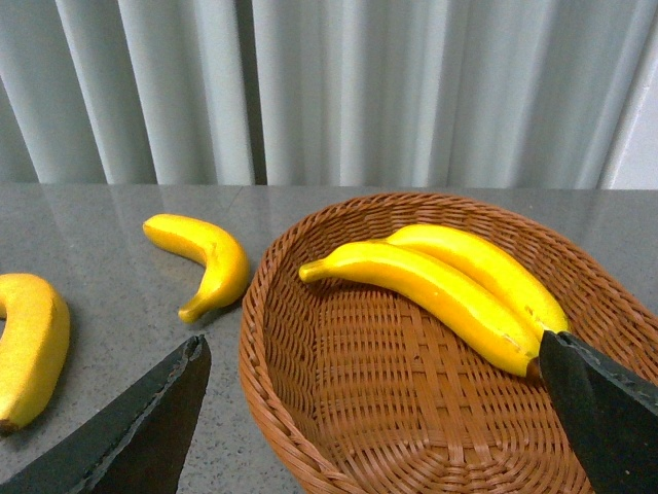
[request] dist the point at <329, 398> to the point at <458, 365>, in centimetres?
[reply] About 9.8 cm.
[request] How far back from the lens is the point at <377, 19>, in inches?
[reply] 21.2 in, roughly.
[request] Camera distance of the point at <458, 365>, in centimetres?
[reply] 29.7 cm.
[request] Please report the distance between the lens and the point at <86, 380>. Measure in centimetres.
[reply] Maybe 29.7 cm.
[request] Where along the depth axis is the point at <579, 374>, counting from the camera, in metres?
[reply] About 0.085 m.
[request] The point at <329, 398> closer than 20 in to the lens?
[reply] yes
